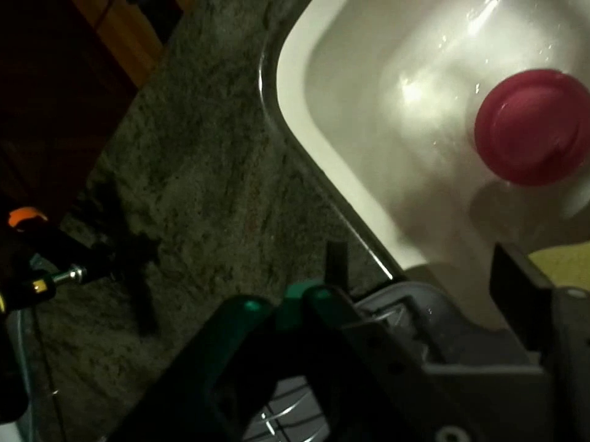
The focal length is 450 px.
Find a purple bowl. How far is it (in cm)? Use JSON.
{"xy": [536, 126], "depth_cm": 49.3}
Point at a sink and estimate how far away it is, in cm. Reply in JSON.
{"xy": [345, 101], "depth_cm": 47.9}
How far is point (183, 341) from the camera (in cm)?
54.1
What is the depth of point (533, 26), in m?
0.493
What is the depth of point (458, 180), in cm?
55.0
